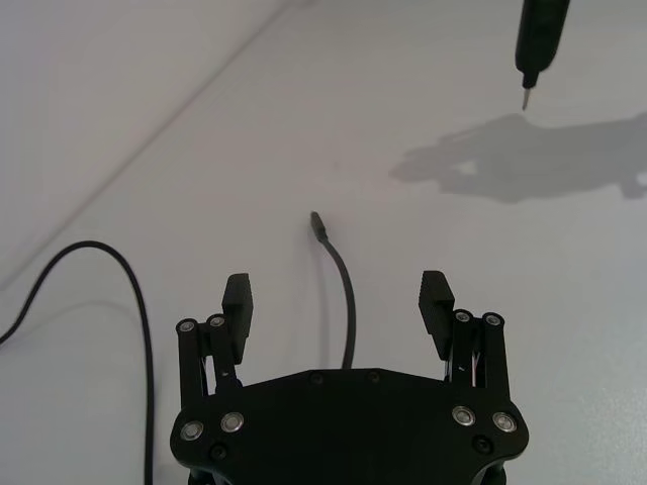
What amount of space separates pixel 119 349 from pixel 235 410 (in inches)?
9.27

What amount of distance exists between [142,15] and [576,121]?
483 millimetres

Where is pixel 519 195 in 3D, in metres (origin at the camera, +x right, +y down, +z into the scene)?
(0.165, -0.041, 0.333)

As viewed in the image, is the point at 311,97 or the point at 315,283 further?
the point at 311,97

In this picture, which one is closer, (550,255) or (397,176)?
(550,255)

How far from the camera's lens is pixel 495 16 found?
0.55 m

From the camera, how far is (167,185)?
43.7 centimetres

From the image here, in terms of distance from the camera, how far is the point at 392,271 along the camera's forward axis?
30.4cm

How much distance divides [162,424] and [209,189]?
240mm

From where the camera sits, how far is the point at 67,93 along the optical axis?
1.267ft

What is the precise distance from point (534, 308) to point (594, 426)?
2.98 inches

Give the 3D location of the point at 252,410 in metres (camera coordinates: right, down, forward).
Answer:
(-0.019, 0.045, 0.106)

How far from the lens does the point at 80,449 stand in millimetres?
248

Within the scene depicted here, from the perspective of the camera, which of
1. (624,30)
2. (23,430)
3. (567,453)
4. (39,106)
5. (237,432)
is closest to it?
(237,432)

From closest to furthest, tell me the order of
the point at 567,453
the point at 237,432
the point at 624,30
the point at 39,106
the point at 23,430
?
the point at 237,432
the point at 567,453
the point at 23,430
the point at 39,106
the point at 624,30

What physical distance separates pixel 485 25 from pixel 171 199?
0.47 m

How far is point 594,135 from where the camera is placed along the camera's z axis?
0.36 metres

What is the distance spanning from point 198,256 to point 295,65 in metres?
0.35

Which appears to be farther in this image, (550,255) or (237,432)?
(550,255)

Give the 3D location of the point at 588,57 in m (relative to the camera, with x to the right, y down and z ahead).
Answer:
(0.296, -0.208, 0.437)

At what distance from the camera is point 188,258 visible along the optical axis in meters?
0.36

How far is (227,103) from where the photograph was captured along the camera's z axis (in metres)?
0.53

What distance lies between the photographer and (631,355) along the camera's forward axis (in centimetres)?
23.7
